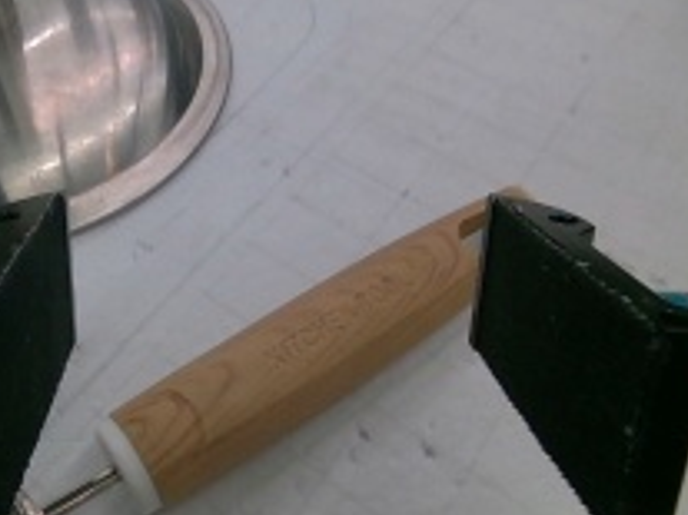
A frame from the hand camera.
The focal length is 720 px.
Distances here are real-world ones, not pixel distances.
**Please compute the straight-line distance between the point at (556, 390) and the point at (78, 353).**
11.5 centimeters

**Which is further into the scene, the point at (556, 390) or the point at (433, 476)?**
the point at (433, 476)

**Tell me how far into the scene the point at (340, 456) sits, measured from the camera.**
16.2 centimeters

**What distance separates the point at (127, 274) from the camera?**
18.0 centimeters

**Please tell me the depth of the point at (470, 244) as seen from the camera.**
18.3 centimeters

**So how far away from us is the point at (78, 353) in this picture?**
16.6 centimeters

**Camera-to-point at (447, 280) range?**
17.6 centimeters

